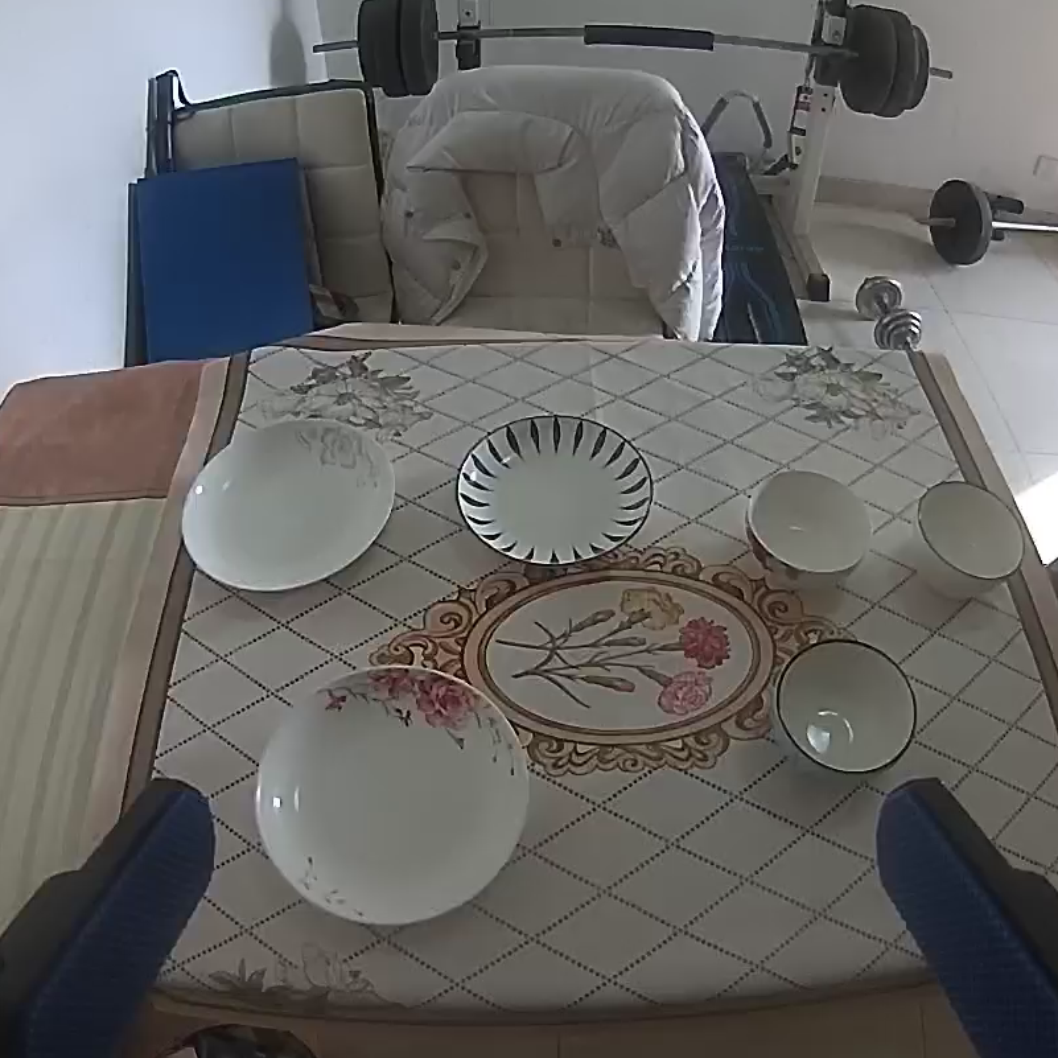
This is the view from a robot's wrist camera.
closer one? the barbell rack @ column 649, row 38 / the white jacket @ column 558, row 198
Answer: white jacket
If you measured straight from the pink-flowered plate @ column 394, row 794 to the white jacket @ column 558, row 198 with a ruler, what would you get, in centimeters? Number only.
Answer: 106.8
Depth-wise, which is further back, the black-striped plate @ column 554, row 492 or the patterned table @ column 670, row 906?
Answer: black-striped plate
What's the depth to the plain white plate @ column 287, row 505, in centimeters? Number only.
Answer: 78.0
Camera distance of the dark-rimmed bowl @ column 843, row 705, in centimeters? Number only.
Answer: 63.2
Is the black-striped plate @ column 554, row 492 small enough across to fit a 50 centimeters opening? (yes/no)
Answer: yes
